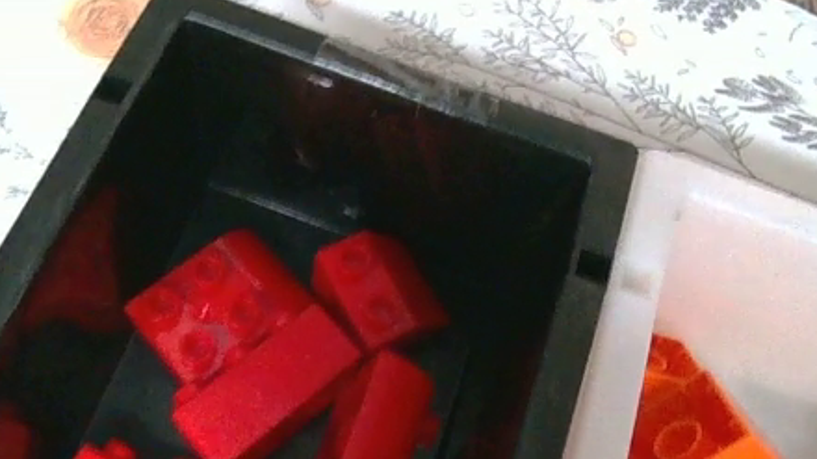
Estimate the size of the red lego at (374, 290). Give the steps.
True span: about 3.3 cm
Edge pixels: (343, 241), (407, 343)
Span in pixels = sqrt((407 - 343)^2 + (343 - 241)^2) = 120 px
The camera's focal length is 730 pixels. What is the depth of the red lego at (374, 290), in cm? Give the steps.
Distance from the camera = focal length * true span / span in pixels = 730 * 3.3 / 120 = 20.1 cm
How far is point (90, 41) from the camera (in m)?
0.259
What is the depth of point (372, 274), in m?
0.199
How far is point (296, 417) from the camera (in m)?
0.187
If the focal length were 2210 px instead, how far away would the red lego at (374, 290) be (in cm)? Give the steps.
Distance from the camera = focal length * true span / span in pixels = 2210 * 3.3 / 120 = 60.8 cm
